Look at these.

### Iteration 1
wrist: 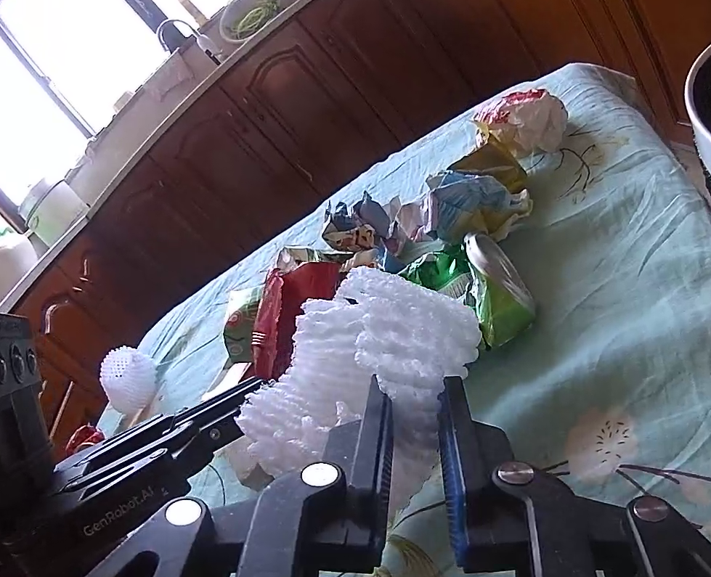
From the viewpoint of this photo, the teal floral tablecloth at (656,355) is 5.7 inches away.
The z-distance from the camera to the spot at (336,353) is 5.6 inches.

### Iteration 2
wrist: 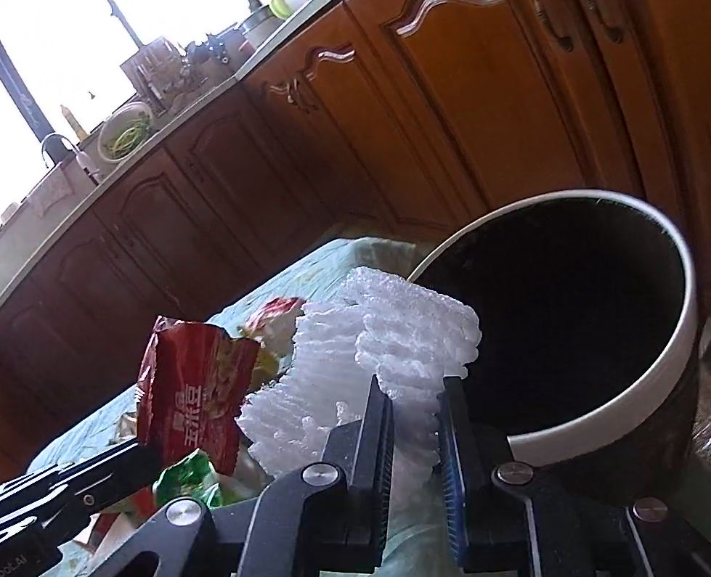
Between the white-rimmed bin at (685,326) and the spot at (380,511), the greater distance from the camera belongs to the white-rimmed bin at (685,326).
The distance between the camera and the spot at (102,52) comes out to 69.9 inches.

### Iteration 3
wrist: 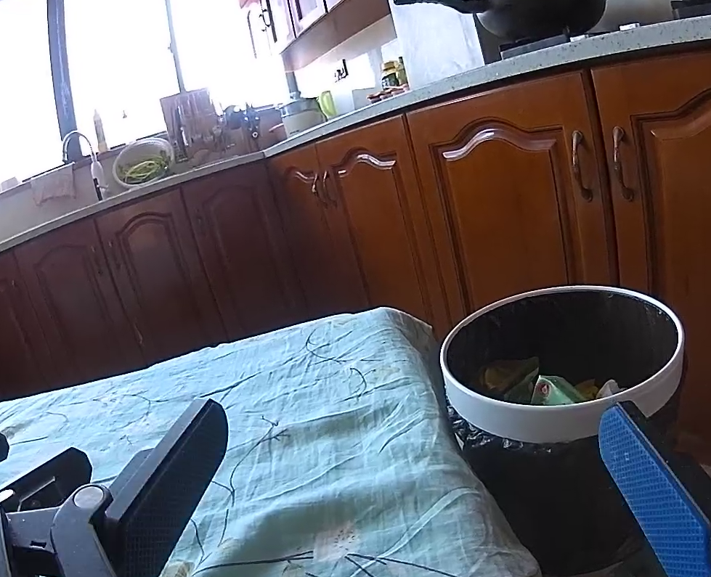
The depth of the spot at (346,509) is 10.0 inches.
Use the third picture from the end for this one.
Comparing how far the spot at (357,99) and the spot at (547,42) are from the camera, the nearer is the spot at (547,42).
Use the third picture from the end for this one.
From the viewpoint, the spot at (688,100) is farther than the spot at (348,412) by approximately 1.7 inches.
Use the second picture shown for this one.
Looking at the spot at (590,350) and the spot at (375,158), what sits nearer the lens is the spot at (590,350).
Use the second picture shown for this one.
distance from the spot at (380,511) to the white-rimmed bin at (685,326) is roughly 6.9 inches
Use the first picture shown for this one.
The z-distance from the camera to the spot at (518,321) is 7.9 inches.
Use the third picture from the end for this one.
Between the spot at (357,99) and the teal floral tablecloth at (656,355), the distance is 60.0 inches.
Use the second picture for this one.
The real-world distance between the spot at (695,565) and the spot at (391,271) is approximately 17.6 inches.
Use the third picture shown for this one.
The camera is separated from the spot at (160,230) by 60.9 inches.
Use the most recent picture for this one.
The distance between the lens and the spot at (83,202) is 70.4 inches.
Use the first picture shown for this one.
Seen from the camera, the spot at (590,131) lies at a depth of 10.6 inches.
